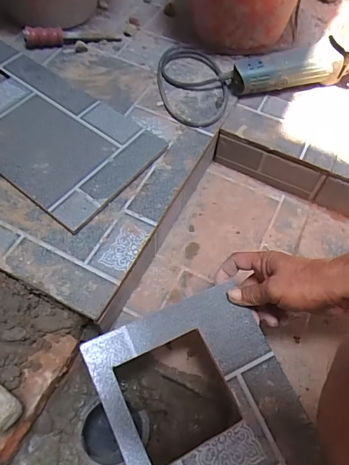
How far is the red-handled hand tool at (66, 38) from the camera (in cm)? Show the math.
Opposite edges: (23, 37), (121, 38)
Actual size across the view ≈ 18.8 cm
Apparent size = sqrt((121 - 23)^2 + (38 - 37)^2) = 98 px
Focal length ≈ 360 px
Depth = focal length * actual size / apparent size = 360 * 18.8 / 98 = 69.1 cm
